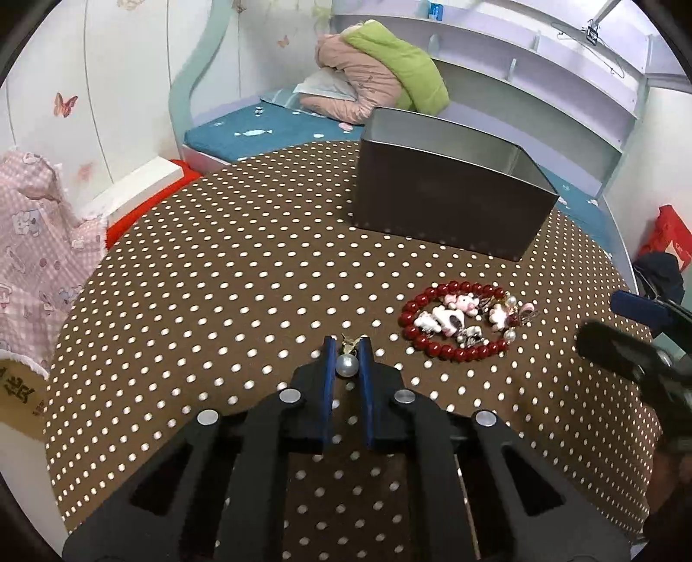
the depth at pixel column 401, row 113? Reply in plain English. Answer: From where the picture was taken, pixel column 401, row 113 is about 7.7 inches away.
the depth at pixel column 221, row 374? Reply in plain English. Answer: From where the picture was taken, pixel column 221, row 374 is about 4.6 inches away.
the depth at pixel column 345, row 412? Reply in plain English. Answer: From where the picture was taken, pixel column 345, row 412 is about 4.4 inches away.
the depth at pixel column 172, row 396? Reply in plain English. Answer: From where the picture was taken, pixel column 172, row 396 is about 4.2 inches away.
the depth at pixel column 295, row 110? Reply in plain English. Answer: From where the picture was taken, pixel column 295, row 110 is about 46.5 inches away.
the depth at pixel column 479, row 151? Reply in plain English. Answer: From where the picture was taken, pixel column 479, row 151 is about 8.1 inches away.
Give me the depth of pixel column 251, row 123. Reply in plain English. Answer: The camera is separated from pixel column 251, row 123 by 40.9 inches.
